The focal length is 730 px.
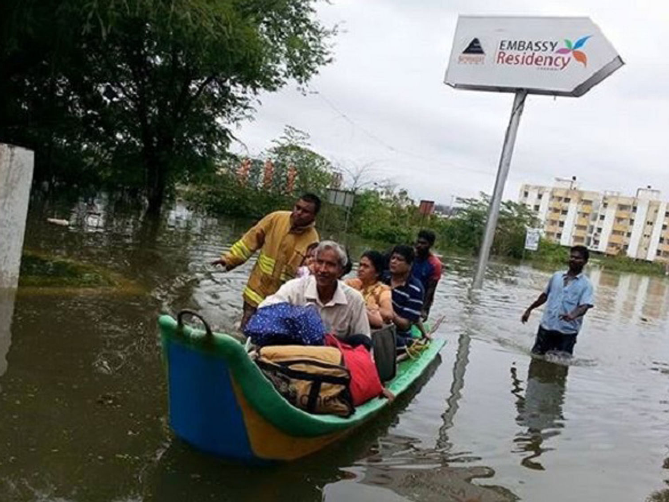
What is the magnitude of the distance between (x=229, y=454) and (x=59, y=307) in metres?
4.23

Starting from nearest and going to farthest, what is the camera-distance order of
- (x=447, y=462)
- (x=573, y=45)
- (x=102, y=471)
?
(x=102, y=471) → (x=447, y=462) → (x=573, y=45)

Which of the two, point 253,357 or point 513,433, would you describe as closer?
point 253,357

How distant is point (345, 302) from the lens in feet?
17.2

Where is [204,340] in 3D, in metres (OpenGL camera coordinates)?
(-0.67, -0.46, -3.76)

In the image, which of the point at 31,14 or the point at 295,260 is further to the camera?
the point at 31,14

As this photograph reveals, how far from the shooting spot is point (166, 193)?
32578 mm

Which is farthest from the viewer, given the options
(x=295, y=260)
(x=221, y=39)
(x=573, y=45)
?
(x=573, y=45)

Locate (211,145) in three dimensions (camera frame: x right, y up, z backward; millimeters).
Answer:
(-4765, 4081, -28142)

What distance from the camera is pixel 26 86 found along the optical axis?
17689 millimetres

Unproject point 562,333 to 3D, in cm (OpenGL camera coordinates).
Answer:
(301, -109, -987)

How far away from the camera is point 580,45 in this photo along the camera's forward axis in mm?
18039

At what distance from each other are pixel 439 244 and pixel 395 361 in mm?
41585

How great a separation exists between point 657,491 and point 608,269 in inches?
2288

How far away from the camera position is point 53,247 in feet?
41.3

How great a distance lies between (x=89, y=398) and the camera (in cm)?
513

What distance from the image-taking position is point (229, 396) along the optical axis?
3917 mm

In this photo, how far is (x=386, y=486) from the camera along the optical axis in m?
4.72

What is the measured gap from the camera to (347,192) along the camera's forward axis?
3591 cm

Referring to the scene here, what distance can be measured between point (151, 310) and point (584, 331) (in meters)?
9.48

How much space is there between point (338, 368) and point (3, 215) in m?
4.54

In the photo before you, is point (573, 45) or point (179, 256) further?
point (573, 45)

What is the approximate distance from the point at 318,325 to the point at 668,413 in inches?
217
